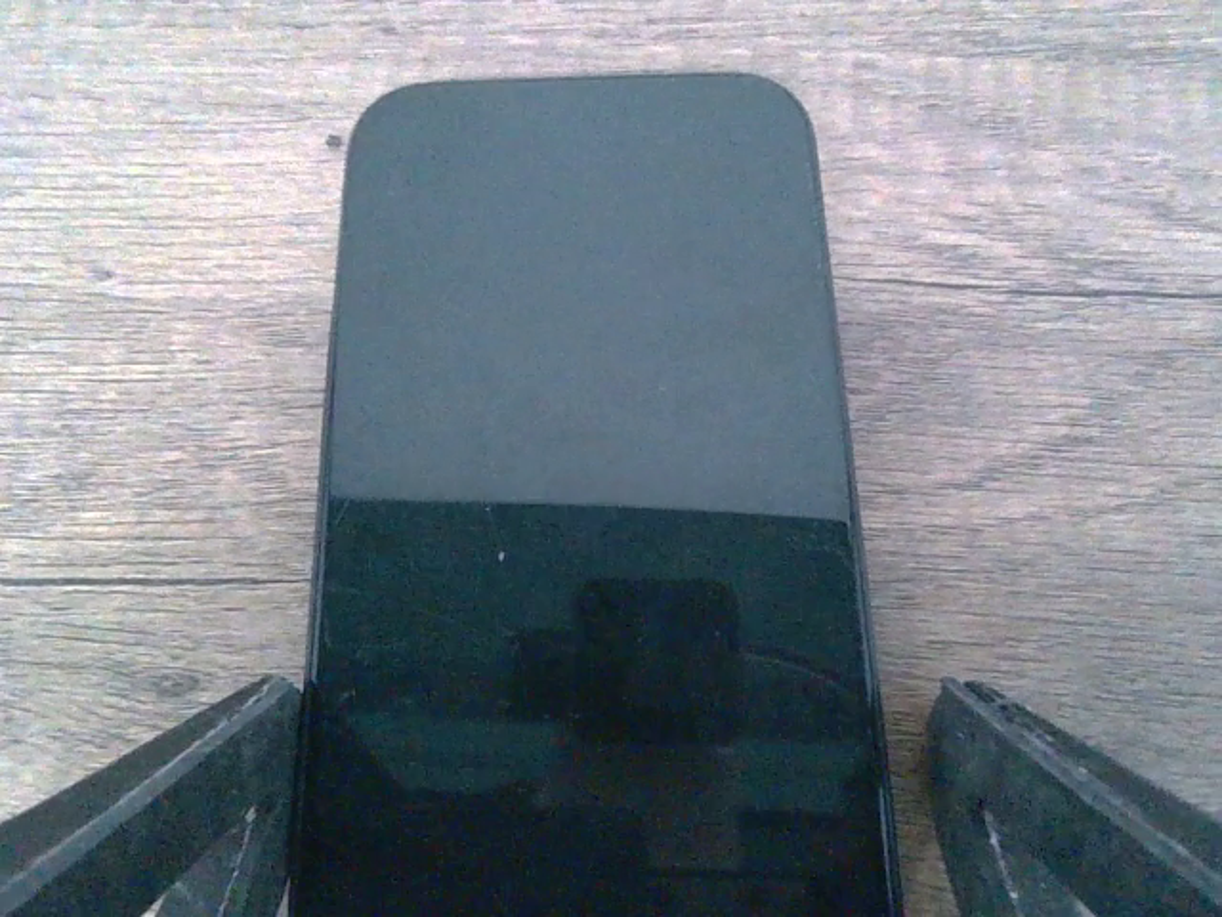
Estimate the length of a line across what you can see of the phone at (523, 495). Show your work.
Physical size ≈ 6.7 cm
Endpoints: (322, 496), (854, 494)
Apparent size = √((854 − 322)² + (496 − 494)²) = 532 px
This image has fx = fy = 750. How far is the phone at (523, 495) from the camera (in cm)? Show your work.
Depth = focal length × physical size / apparent size = 750 × 6.7 / 532 = 9.4 cm
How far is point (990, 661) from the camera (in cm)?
10.0
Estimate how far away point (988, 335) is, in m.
0.11
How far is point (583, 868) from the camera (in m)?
0.08
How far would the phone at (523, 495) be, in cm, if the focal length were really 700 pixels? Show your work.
Depth = focal length × physical size / apparent size = 700 × 6.7 / 532 = 8.8 cm
